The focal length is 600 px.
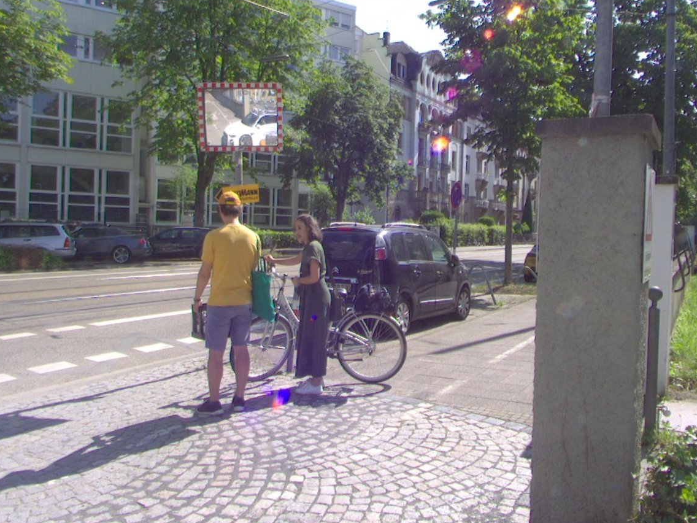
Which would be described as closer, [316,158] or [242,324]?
[242,324]

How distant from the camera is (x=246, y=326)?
5065 mm

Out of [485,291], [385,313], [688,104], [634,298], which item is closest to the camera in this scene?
[634,298]

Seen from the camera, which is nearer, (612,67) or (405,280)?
(612,67)

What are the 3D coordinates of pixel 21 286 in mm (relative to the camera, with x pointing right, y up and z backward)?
(-7333, -532, -13684)

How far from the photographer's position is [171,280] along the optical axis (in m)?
16.1

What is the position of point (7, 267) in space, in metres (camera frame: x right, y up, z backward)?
(-10.23, -0.18, -18.23)

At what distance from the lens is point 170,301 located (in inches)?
475

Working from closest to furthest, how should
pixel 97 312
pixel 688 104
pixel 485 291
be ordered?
pixel 97 312 → pixel 485 291 → pixel 688 104

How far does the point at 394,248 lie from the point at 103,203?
90.6 ft

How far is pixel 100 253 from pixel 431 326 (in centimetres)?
1665

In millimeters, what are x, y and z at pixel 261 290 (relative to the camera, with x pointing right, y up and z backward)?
(-729, -224, -5039)

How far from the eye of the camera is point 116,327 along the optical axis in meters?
9.01

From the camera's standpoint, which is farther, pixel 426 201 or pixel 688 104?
pixel 426 201

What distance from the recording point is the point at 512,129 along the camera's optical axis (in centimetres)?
1559

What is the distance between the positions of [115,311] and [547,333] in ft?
23.5

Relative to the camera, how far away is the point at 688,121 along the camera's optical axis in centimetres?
2515

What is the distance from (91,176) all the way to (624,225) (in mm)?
37833

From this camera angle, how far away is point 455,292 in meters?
10.8

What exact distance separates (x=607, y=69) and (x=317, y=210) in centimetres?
4495

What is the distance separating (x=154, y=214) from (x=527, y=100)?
28.2 meters

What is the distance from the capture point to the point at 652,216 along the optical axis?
254 cm

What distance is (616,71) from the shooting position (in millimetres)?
2865
